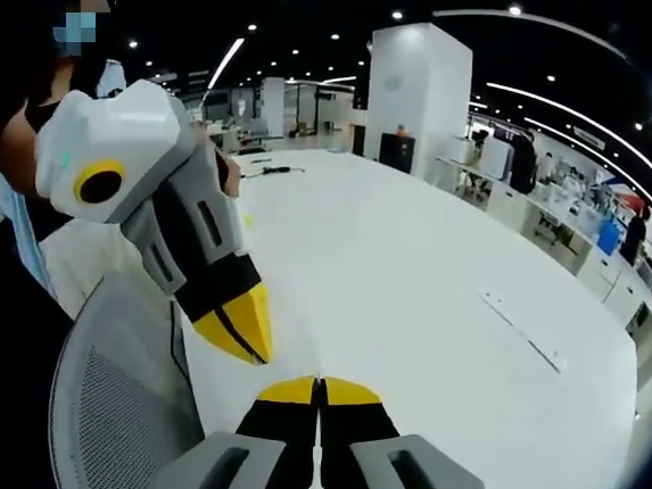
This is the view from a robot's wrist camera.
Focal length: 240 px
What's the camera's distance to the point at x=385, y=386?
Answer:
Approximately 29.5 centimetres
Which one's nearer, the point at x=333, y=116 or the point at x=503, y=305?
Answer:
The point at x=503, y=305
Locate a white tabletop with one point. Not visible? Then just say 'none'.
Answer:
x=430, y=311
